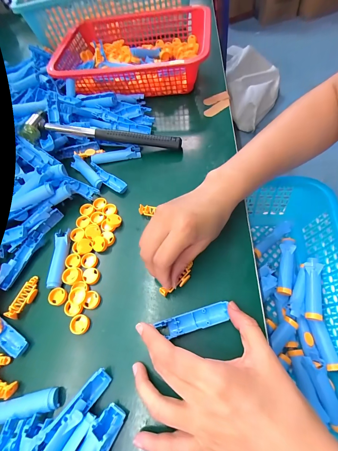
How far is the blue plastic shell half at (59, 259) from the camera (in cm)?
28.4
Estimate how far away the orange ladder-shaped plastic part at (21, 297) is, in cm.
26.7
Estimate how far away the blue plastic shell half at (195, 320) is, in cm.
23.0
